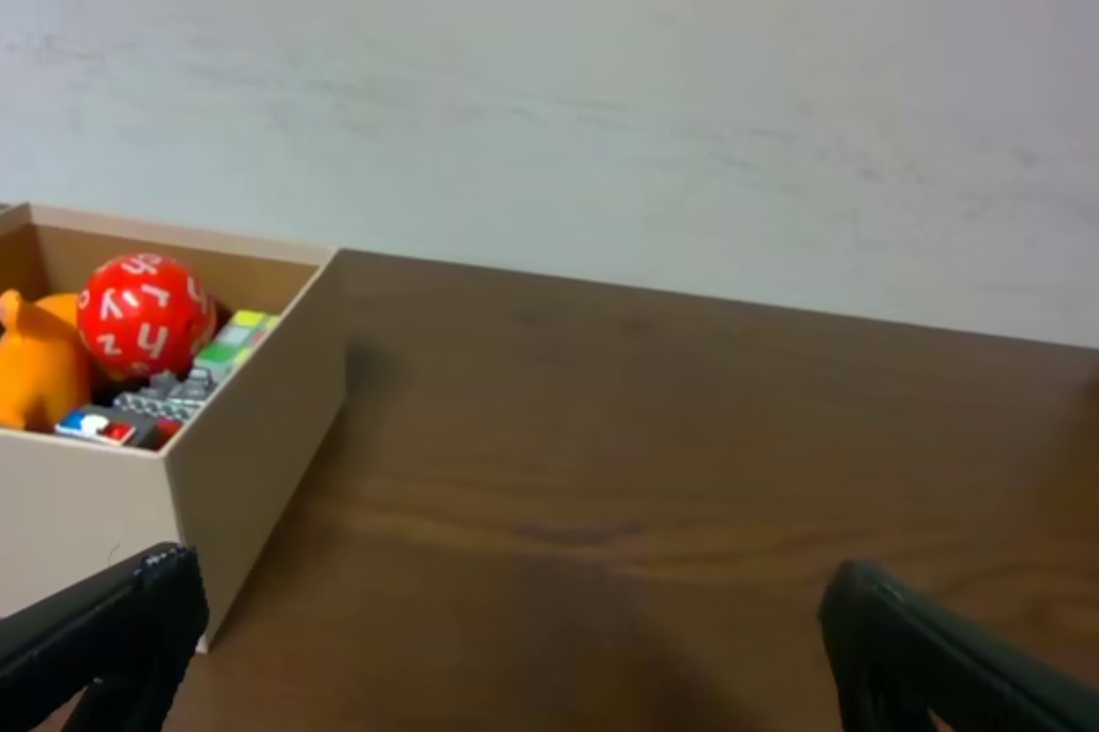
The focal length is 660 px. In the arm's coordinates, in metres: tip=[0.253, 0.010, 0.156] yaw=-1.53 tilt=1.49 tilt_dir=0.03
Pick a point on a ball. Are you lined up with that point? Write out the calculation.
Ball: at (143, 301)
Spot straight below the gripper: below the picture
Error right in the picture ~ -0.171 m
Error up in the picture ~ 0.221 m
Picture right, in the arm's axes = (cos(yaw), sin(yaw)) = (cos(-1.53), sin(-1.53)) = (0.041, -0.999)
Picture up, in the arm's axes = (-sin(yaw), cos(yaw)) = (0.999, 0.041)
Move = error right * picture right + error up * picture up = -0.171 * (0.041, -0.999) + 0.221 * (0.999, 0.041) = (0.214, 0.180) m
Target = tip + move = (0.253, 0.010) + (0.214, 0.180) = (0.467, 0.190) m
Distance to move = sqrt(0.214**2 + 0.180**2) = 0.280 m
Lined up (within 0.02 m)? 0.280 >= 0.02, so no
